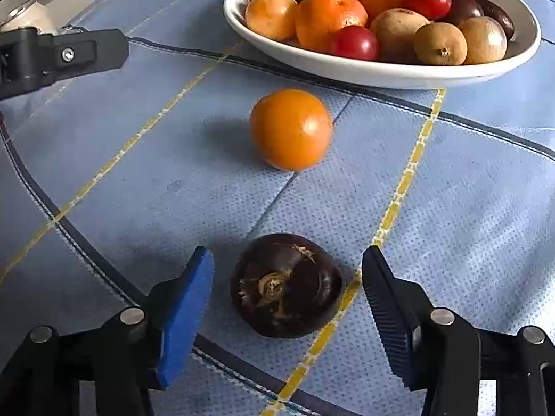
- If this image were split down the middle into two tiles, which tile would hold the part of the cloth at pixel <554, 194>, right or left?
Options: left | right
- right
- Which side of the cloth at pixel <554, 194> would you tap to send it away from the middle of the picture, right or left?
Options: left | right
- left
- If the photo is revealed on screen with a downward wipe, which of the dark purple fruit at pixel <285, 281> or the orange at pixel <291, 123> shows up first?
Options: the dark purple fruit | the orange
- the orange
